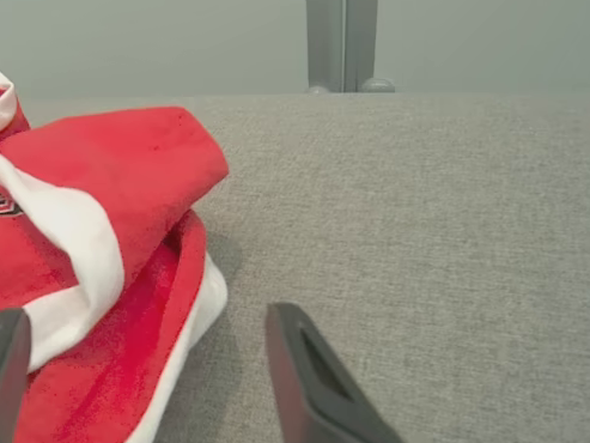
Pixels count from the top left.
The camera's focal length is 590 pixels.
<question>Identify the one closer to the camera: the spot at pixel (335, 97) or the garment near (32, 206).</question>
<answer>Pretty sure it's the garment near (32, 206).</answer>
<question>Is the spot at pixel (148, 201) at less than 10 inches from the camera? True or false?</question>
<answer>true</answer>
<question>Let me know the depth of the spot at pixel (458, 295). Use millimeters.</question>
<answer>Its depth is about 230 millimeters.</answer>
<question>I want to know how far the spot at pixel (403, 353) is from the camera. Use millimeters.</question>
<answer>It's about 208 millimeters away.</answer>
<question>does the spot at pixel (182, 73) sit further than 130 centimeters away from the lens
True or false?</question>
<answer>false</answer>
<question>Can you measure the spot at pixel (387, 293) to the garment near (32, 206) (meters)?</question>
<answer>Somewhere around 0.131 meters.</answer>
